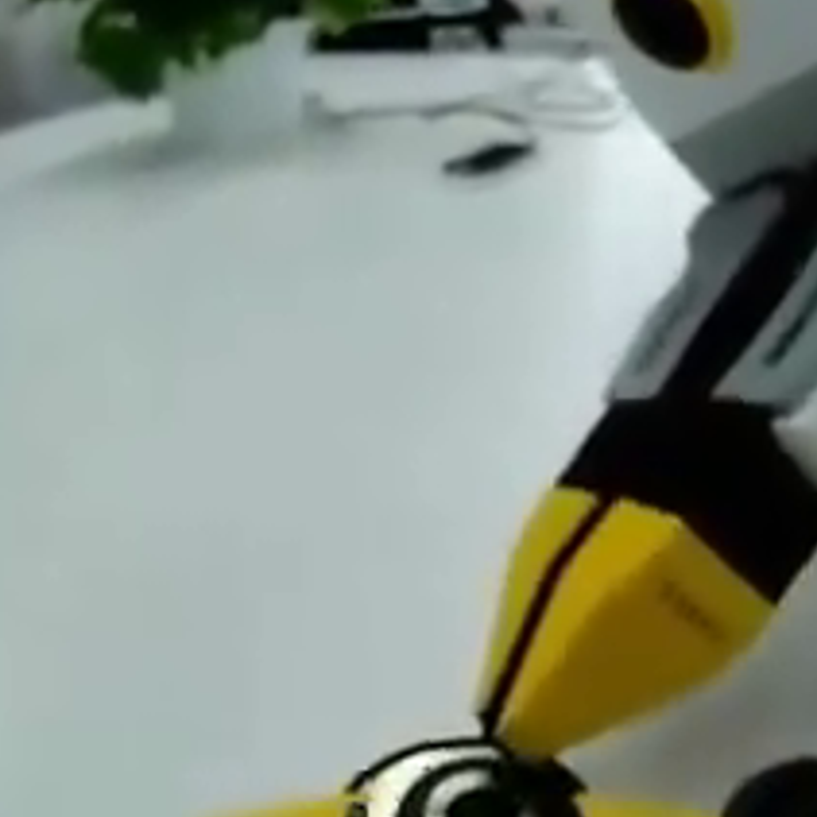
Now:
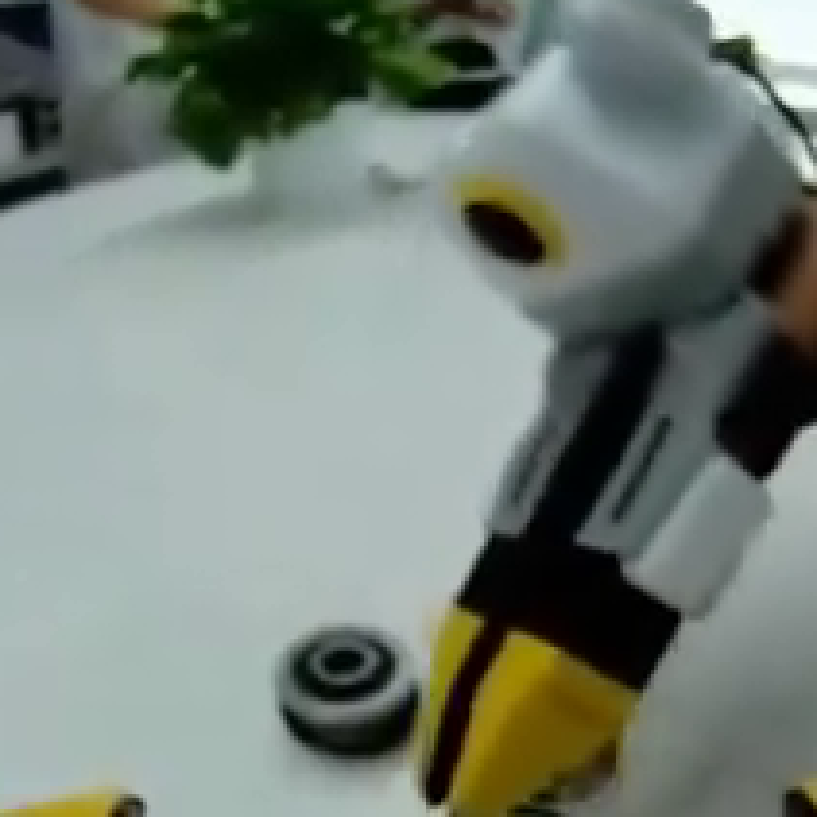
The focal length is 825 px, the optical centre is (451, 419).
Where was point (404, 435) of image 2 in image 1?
[427, 404]
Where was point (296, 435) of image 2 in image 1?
[278, 411]
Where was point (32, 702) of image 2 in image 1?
out of view
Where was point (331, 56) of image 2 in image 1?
out of view
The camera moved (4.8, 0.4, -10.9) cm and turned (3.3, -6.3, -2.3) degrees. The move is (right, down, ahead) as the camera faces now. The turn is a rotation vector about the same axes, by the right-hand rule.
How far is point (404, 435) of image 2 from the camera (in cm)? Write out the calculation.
Match in image 1: (427, 404)
Lens distortion: small
With the camera's turn undone = (427, 404) rotated by (-3.3, 6.3, 2.3) degrees = (518, 452)
Shift in x = 518 − 404 = 114 px
Pixels from centre = 518 − 451 = 67 px
Depth = (focal length × move right − pixels from centre × move ahead) / shift = (825 × 4.8 − 67 × (-10.9)) / 114 = (3960 − (-730.3)) / 114 = 4690.3 / 114 = 41.1 cm
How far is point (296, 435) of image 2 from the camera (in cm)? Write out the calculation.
Match in image 1: (278, 411)
Lens distortion: small
With the camera's turn undone = (278, 411) rotated by (-3.3, 6.3, 2.3) degrees = (370, 453)
Shift in x = 370 − 296 = 74 px
Pixels from centre = 370 − 451 = -81 px
Depth = (focal length × move right − pixels from centre × move ahead) / shift = (825 × 4.8 − (-81) × (-10.9)) / 74 = (3960 − 882.9) / 74 = 3077.1 / 74 = 41.6 cm
